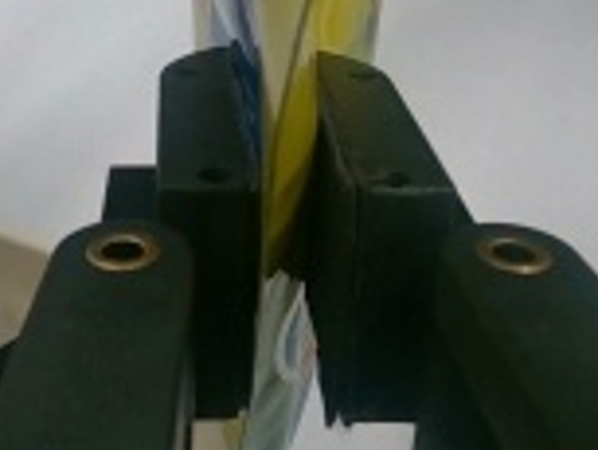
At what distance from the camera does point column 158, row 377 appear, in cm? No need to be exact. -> About 6 centimetres.
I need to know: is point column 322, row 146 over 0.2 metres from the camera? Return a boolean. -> False
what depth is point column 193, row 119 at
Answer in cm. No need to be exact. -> About 10 centimetres.
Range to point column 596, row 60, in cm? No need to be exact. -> About 40 centimetres.
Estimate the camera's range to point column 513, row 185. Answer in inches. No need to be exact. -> About 14 inches.
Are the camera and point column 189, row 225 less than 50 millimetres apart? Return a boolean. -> False
